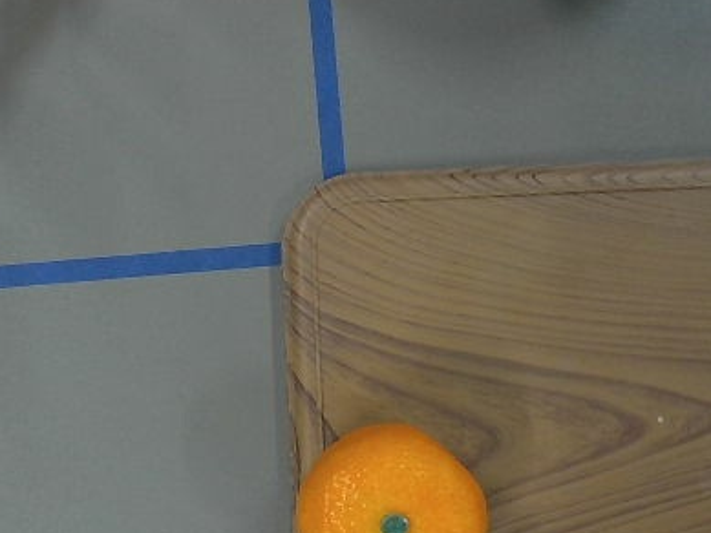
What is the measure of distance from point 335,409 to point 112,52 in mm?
186

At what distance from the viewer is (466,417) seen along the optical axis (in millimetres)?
355

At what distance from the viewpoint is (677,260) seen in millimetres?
364

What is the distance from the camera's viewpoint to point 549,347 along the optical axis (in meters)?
0.360

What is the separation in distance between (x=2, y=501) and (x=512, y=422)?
220 mm

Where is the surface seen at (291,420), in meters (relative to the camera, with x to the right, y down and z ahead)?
(-0.027, 0.066, 0.357)

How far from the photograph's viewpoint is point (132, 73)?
1.239ft

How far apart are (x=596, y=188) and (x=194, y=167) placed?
6.77 inches

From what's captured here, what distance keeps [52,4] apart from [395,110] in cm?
16.0

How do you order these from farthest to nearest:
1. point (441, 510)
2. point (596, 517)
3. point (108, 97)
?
point (108, 97), point (596, 517), point (441, 510)

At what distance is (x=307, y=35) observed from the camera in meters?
0.383

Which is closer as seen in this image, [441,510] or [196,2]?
[441,510]

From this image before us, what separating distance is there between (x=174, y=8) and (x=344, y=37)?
0.077 metres

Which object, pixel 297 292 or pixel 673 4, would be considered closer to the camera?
pixel 297 292

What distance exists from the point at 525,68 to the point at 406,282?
10.8 centimetres

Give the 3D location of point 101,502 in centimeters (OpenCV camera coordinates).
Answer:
(-10.9, 10.1, 35.2)

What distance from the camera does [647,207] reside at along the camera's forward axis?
1.205ft

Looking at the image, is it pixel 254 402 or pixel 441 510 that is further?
pixel 254 402

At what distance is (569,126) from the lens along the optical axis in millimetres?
380

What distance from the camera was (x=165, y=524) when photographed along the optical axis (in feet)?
1.152

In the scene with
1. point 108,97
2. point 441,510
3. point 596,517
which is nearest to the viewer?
point 441,510

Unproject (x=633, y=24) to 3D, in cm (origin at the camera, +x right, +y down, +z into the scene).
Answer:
(12.0, -10.5, 38.8)

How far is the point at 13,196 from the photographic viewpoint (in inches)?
14.48
